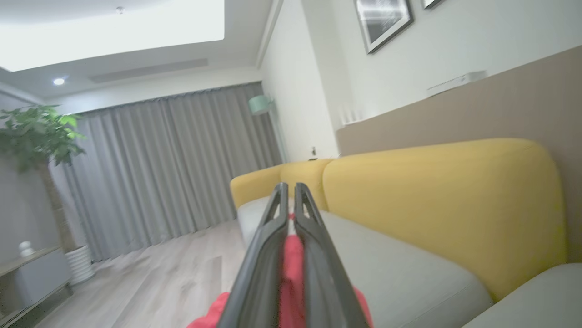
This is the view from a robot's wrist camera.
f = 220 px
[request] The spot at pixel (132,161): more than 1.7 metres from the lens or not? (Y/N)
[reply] Y.
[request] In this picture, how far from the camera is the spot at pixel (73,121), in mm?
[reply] Close to 2469 millimetres.
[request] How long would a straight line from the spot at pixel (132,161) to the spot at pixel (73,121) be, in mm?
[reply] 867 millimetres
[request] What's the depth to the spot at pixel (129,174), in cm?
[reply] Around 317.4 centimetres.
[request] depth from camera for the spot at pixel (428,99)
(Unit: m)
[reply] Maybe 1.016 metres.
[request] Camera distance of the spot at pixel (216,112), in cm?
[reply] It's 355.1 centimetres away.
